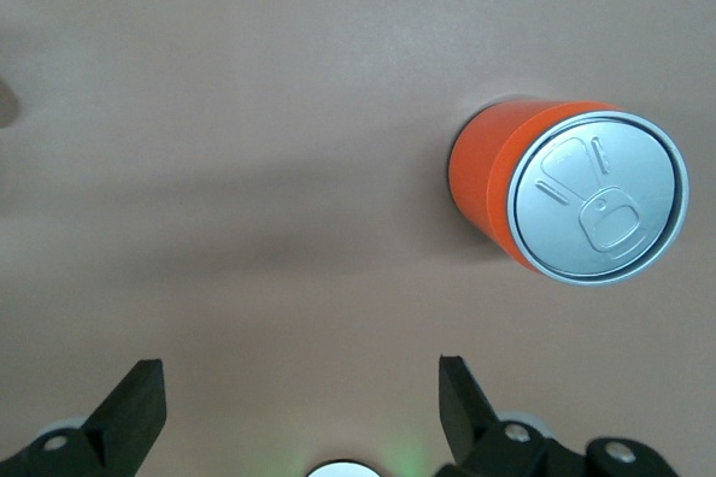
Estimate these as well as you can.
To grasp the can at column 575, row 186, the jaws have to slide right.
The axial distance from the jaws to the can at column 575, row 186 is 26cm.
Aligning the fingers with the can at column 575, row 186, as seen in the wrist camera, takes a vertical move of 4cm up.
